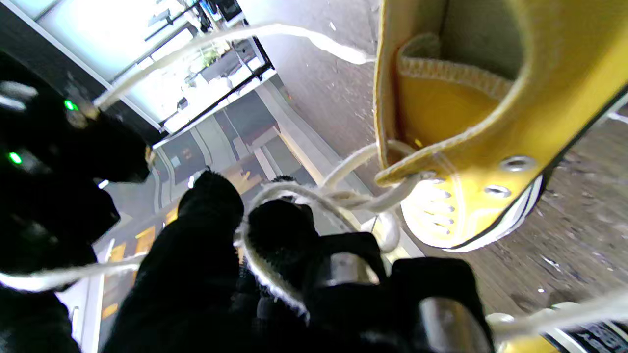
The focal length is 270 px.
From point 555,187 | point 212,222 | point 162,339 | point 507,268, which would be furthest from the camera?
point 507,268

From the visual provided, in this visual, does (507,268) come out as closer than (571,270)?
No

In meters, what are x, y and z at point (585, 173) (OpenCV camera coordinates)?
(0.115, -0.007, 0.108)

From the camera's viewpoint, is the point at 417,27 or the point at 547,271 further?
the point at 547,271

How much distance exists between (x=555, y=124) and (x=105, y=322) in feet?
2.911

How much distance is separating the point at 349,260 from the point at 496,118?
0.050 metres

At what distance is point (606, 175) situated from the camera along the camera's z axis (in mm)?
100

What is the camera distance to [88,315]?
0.694 m

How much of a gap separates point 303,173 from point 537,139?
0.632m

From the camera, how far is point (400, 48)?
0.083m

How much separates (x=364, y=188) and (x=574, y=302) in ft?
1.273

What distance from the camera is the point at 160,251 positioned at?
64 millimetres

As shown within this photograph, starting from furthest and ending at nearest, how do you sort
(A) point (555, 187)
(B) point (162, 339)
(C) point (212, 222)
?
(A) point (555, 187) > (C) point (212, 222) > (B) point (162, 339)

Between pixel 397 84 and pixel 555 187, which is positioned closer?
pixel 397 84

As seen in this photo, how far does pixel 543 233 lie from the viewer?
153 millimetres

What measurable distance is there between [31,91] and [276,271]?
0.108 m

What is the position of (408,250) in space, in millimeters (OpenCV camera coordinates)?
(179, 104, 461)

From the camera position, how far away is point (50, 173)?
97 mm

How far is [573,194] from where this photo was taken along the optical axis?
120 millimetres

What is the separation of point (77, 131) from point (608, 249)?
233mm

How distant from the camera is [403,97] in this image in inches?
3.61

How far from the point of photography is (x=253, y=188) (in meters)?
0.746

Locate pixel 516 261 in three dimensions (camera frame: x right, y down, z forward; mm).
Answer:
(157, 53, 196)
